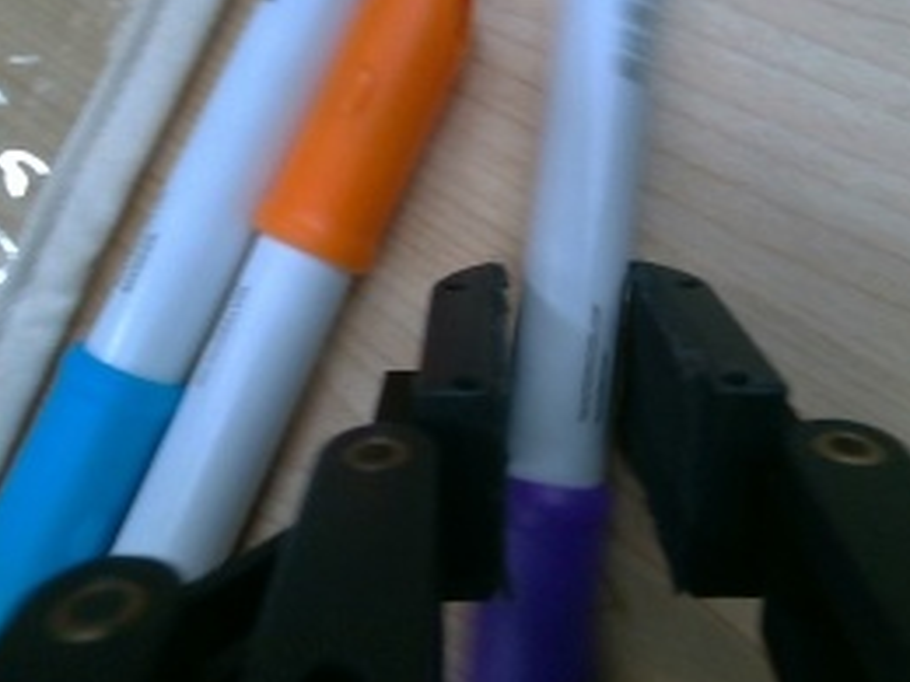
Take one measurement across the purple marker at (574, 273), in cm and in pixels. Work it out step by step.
Actual span: about 1.1 cm
Edge pixels: (527, 269), (625, 279)
Span in the image = sqrt((625 - 527)^2 + (279 - 269)^2) = 99 px
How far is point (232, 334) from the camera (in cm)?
10.3
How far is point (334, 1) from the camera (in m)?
0.108
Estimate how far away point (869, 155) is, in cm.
11.1
